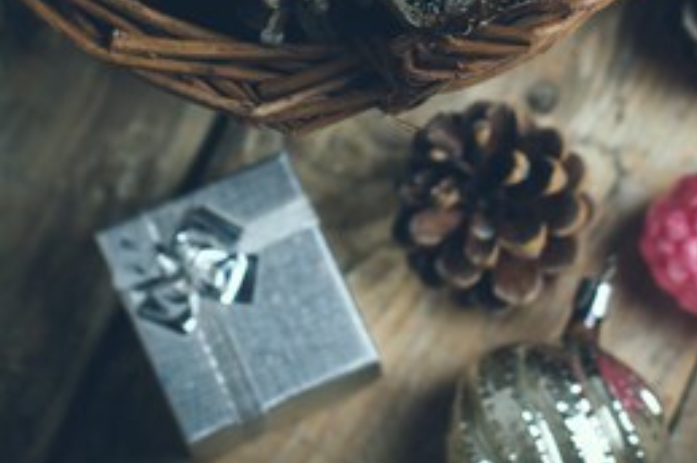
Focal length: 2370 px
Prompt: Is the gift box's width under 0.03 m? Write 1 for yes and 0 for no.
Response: 0

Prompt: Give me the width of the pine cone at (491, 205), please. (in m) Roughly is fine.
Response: The span of the pine cone at (491, 205) from edge to edge is 0.05 m.

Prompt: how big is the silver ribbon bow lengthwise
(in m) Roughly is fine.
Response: Lengthwise, the silver ribbon bow comes in at around 0.03 m.

